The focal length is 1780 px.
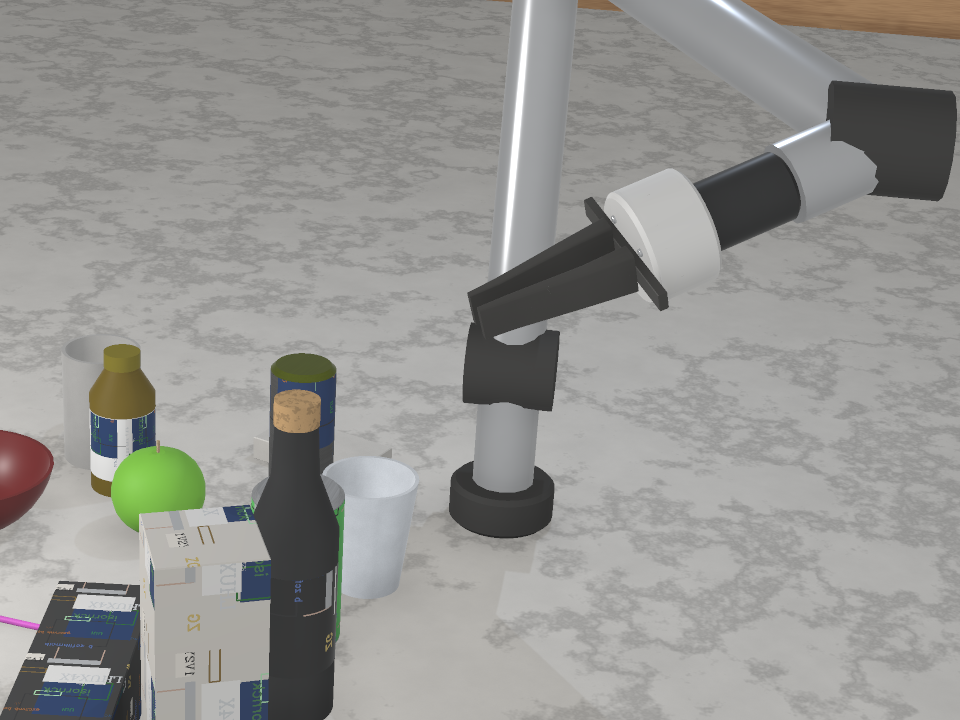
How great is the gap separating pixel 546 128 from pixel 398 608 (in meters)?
0.391

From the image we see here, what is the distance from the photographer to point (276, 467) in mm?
1148

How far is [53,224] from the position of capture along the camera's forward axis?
211.1cm

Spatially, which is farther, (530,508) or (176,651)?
(530,508)

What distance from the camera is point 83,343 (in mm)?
1548

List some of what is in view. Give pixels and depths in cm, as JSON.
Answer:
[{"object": "bottle", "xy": [299, 564], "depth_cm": 115.4}]

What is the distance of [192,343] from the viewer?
180.5 cm

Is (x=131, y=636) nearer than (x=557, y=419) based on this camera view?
Yes

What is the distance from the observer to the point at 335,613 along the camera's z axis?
119.7 centimetres

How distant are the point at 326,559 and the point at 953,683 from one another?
48.2 cm

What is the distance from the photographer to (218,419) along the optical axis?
5.394ft

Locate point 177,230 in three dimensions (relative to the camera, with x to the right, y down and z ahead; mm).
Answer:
(-360, -154, 2119)

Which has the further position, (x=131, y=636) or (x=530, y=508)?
(x=530, y=508)

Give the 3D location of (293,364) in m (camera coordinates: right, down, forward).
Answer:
(-0.150, 0.004, 1.435)

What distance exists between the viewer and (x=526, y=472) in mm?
1469

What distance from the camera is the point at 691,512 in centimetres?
153.3

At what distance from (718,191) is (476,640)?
43.7 centimetres

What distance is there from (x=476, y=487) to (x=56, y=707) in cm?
46.8
